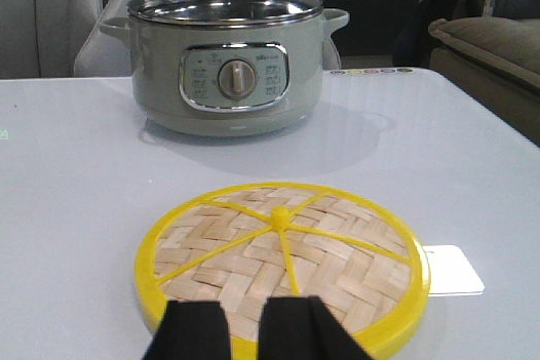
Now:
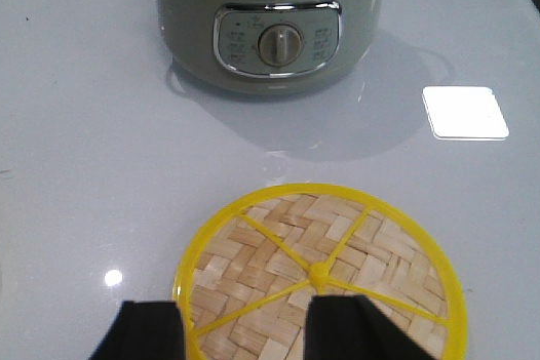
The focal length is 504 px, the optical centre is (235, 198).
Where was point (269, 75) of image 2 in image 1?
[230, 109]
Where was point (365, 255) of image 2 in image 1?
[324, 213]
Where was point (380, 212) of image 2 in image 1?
[336, 195]
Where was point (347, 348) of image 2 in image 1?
on the gripper
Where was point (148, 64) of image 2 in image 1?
[123, 128]
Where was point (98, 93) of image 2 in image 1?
[74, 146]
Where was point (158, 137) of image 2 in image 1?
[129, 169]
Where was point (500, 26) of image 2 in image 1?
[430, 97]
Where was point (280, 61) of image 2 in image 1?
[238, 91]
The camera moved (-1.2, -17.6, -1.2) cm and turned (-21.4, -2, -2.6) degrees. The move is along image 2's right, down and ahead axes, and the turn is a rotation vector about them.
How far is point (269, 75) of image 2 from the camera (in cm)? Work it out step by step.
Same point in image 1: (230, 109)
Lens distortion: small
With the camera's turn undone = (230, 109) rotated by (21.4, 2, 2.6) degrees = (258, -110)
Shift in y = -110 - 75 = -185 px
Pixels from centre = -110 - 198 = -308 px
Depth = (focal length × move down - pixels from centre × move ahead) / shift = (504 × (-17.6) - (-308) × (-1.2)) / (-185) = (-8870.4 - 369.6) / (-185) = -9240 / (-185) = 49.9 cm
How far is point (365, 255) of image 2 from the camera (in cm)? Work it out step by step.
Same point in image 1: (324, 213)
Lens distortion: small
With the camera's turn undone = (324, 213) rotated by (21.4, 2, 2.6) degrees = (352, 22)
Shift in y = 22 - 255 = -233 px
Pixels from centre = 22 - 198 = -176 px
Depth = (focal length × move down - pixels from centre × move ahead) / shift = (504 × (-17.6) - (-176) × (-1.2)) / (-233) = (-8870.4 - 211.2) / (-233) = -9081.6 / (-233) = 39.0 cm
